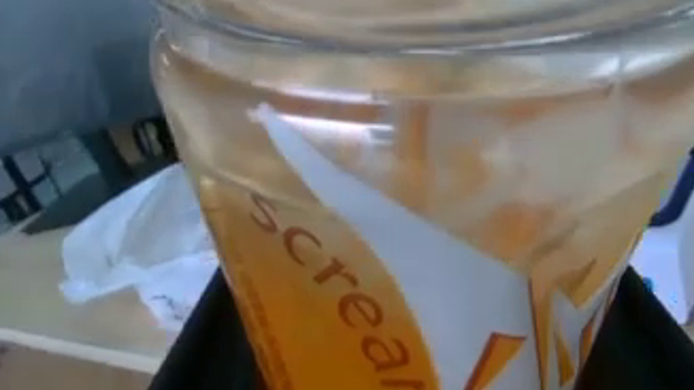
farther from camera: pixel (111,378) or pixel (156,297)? pixel (111,378)
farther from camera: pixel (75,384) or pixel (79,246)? pixel (75,384)
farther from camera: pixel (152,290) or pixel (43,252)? pixel (43,252)
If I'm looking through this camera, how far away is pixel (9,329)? 727mm
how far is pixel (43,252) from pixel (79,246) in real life 316mm
